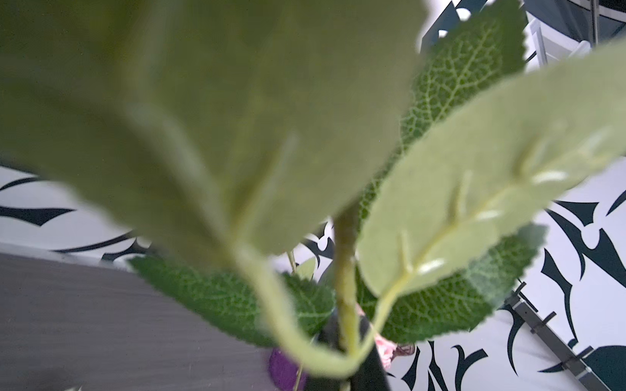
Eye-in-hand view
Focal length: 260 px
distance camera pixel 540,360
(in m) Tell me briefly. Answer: Pixel 540,360 sits 0.561 m from the camera.
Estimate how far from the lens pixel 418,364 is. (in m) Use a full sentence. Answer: From the viewpoint of this photo, pixel 418,364 is 0.773 m away.
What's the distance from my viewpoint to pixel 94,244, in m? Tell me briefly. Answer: The camera sees pixel 94,244 at a depth of 0.568 m.
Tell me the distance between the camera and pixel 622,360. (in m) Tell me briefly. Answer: The picture puts pixel 622,360 at a depth of 0.465 m.
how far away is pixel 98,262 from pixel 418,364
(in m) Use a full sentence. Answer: A string stretched from pixel 418,364 to pixel 98,262 would measure 0.862 m.
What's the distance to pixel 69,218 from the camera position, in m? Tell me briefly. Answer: The camera sees pixel 69,218 at a depth of 0.526 m.
